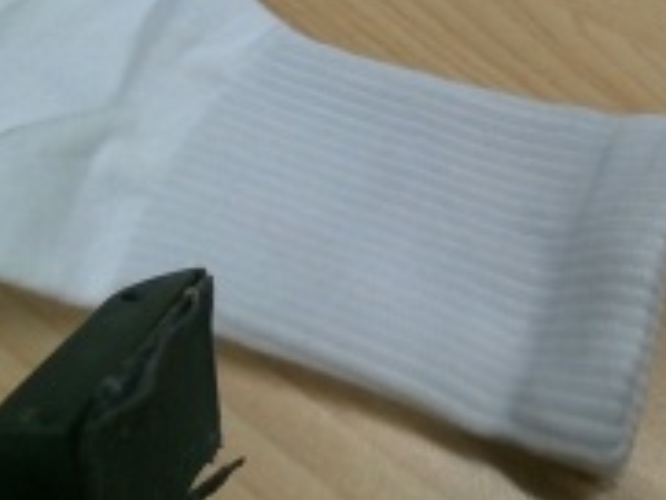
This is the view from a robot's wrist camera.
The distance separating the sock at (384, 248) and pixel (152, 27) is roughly 0.080 m.
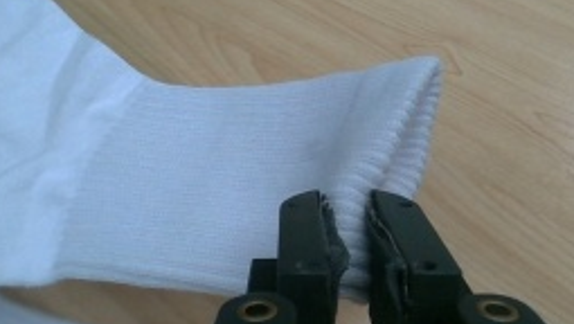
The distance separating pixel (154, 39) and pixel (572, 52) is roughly 0.203 m.
